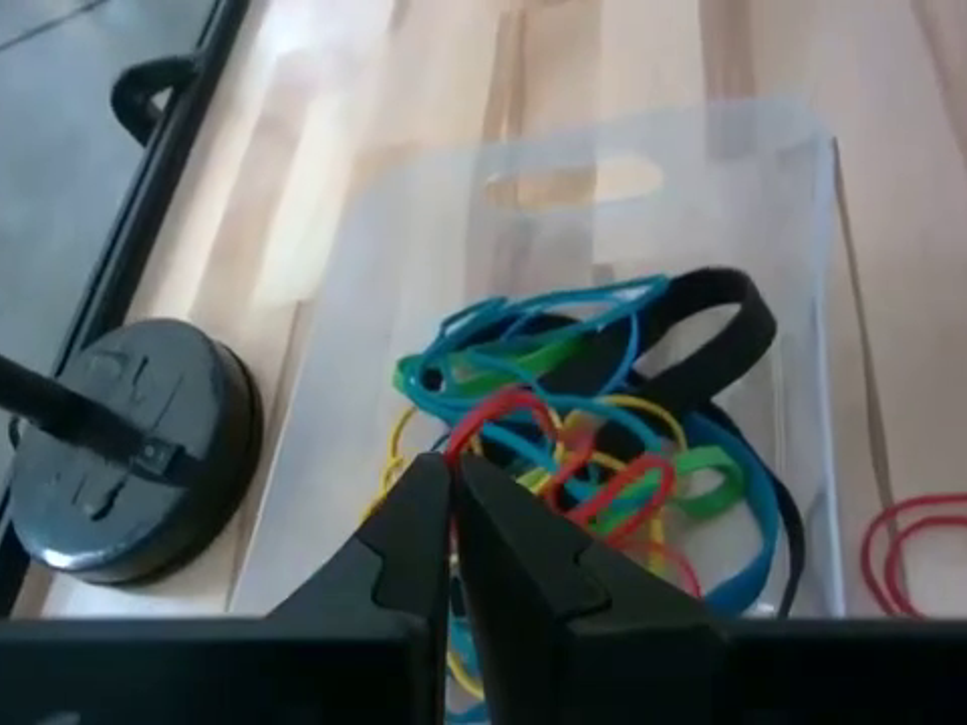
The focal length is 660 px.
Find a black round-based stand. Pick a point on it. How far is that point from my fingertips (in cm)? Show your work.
Where the fingertips would meet: pixel (452, 482), depth ≈ 11.0 cm
Black round-based stand: pixel (115, 524), depth ≈ 27.2 cm
Ahead = object depth − fingertip depth = 27.2 − 11.0 = 16.2 cm
Right of the fingertips ≈ -12.6 cm
Down from the fingertips ≈ 4.6 cm
Distance = √(ahead² + right² + down²) = √(16.2² + (-12.6)² + 4.6²) = 21.0 cm
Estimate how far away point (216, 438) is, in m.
0.275
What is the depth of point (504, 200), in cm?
29.9
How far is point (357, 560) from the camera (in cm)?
6.9
